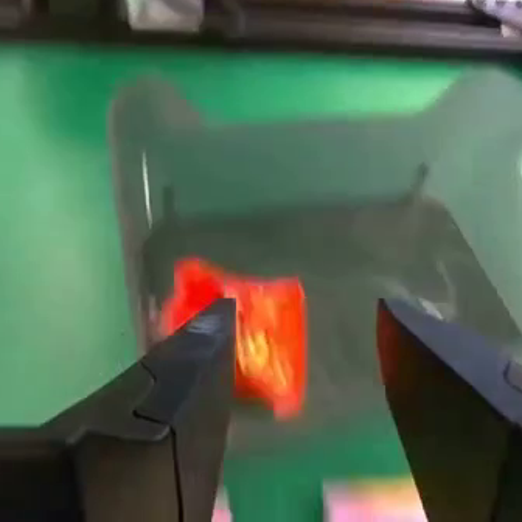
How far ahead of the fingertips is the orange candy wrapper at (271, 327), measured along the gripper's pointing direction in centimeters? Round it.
9 centimeters
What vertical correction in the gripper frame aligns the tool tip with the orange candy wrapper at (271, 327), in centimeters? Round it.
Down: 5 centimeters
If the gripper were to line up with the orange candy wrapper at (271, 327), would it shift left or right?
Left
